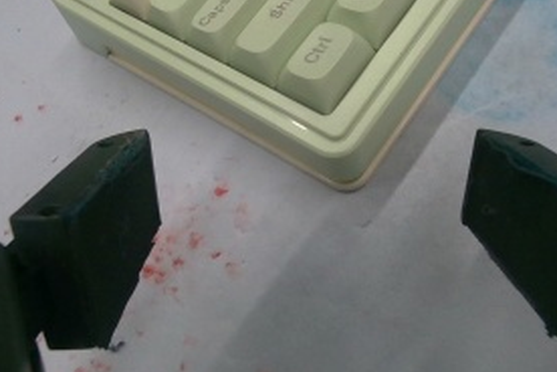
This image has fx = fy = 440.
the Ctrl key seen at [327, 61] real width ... 0.7in
